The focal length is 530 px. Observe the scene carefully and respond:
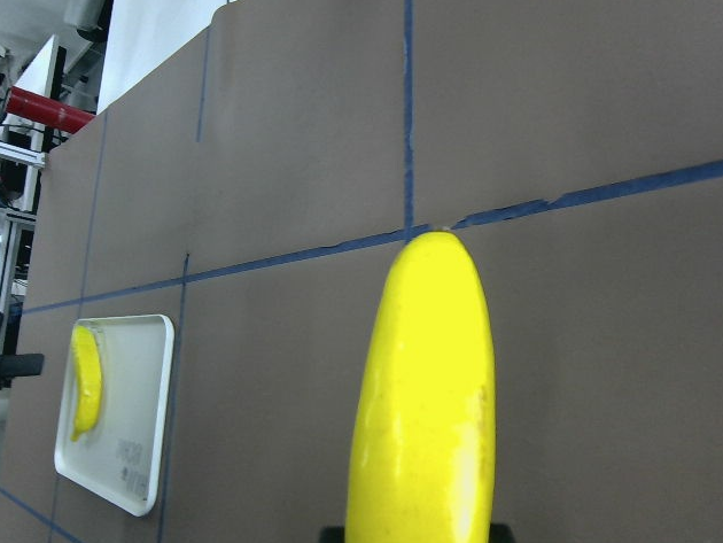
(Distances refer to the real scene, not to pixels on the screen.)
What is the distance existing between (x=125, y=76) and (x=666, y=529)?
4.771 ft

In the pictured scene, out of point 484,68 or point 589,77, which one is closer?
point 589,77

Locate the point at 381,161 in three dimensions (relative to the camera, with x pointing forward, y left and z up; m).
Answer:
(0.507, -0.019, 0.105)

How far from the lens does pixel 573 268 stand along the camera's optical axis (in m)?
0.361

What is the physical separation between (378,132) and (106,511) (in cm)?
69.3

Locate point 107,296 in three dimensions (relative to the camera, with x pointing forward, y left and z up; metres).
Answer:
(0.932, 0.445, -0.044)

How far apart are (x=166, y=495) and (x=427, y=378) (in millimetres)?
663

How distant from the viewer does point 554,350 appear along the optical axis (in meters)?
0.361

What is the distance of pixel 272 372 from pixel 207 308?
0.167 meters

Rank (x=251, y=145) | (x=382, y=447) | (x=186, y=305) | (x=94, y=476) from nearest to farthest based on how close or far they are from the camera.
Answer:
1. (x=382, y=447)
2. (x=251, y=145)
3. (x=186, y=305)
4. (x=94, y=476)

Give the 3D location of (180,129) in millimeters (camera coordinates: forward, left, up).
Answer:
(831, 283, 223)

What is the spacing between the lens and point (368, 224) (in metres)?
0.505

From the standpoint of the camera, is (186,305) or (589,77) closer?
(589,77)

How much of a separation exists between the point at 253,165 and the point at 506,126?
1.166 ft

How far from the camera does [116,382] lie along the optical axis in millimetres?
843

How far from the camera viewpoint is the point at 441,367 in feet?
0.445

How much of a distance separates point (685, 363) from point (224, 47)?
2.346 feet

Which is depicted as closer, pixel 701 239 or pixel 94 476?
pixel 701 239

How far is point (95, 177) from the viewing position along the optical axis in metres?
1.079

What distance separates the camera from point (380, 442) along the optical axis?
0.421ft

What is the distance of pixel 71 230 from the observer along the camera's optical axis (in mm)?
1129

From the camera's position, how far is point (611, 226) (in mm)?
347

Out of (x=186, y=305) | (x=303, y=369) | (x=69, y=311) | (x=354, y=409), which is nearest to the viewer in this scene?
(x=354, y=409)
